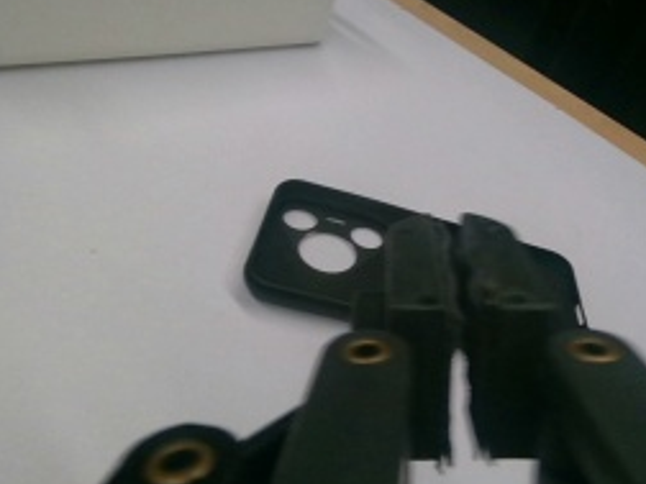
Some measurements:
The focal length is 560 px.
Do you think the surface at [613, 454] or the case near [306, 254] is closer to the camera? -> the surface at [613, 454]
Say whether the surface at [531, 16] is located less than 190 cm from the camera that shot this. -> yes
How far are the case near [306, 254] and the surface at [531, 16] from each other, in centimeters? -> 148.1 cm
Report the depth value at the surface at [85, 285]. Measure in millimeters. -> 238 mm
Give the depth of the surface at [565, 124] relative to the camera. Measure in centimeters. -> 44.1 cm
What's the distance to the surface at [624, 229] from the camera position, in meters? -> 0.344 m
